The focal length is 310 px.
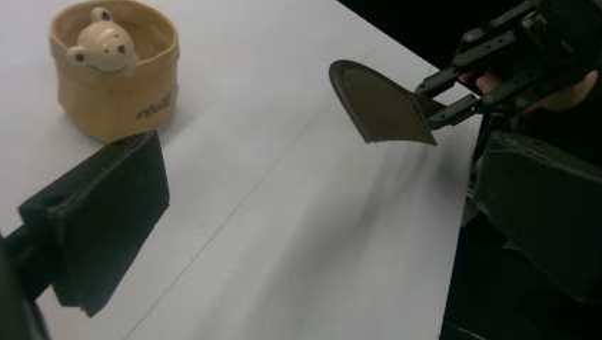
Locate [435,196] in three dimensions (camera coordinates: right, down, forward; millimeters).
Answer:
(152, 30, 350)

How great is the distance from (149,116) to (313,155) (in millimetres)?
154

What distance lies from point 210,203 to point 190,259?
0.047 m

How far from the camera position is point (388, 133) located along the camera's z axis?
0.150 metres

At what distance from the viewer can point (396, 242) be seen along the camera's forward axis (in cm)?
29.6

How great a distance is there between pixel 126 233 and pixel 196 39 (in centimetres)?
32.7

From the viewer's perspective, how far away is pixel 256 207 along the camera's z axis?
0.862 ft

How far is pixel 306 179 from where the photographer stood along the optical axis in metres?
0.297

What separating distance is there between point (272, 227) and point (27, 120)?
0.203 metres

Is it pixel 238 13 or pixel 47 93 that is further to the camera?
pixel 238 13

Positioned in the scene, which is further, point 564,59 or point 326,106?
point 326,106

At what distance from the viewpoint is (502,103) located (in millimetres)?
236

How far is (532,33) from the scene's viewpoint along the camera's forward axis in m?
0.233

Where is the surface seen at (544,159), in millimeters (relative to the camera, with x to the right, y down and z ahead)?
(53, -2, 67)

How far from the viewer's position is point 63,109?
233 millimetres

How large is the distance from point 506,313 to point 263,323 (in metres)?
0.241

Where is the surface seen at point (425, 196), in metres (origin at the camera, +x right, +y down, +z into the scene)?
(0.138, 0.029, 0.343)

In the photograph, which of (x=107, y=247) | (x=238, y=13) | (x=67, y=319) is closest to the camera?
(x=107, y=247)

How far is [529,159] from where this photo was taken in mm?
69

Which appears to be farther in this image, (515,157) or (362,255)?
(362,255)

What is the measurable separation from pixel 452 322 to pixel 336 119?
0.232 meters

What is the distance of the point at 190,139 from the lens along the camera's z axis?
27.5 centimetres

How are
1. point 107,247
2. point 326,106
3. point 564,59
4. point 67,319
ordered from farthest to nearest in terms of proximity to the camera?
1. point 326,106
2. point 564,59
3. point 67,319
4. point 107,247
